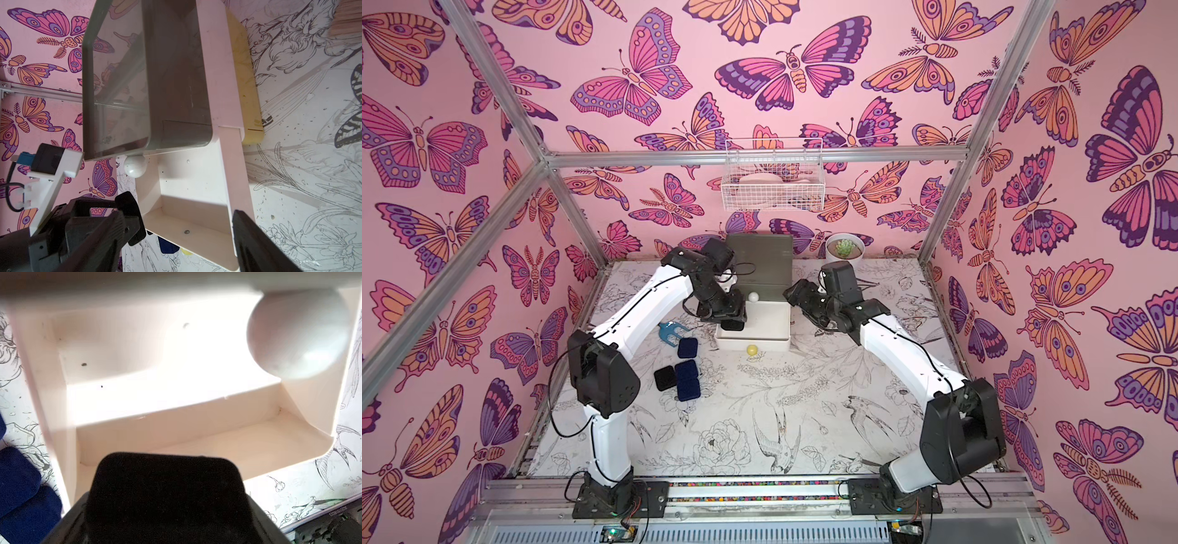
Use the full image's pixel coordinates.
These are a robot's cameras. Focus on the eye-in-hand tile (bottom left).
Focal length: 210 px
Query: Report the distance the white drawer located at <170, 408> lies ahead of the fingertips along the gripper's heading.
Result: 0.100 m.
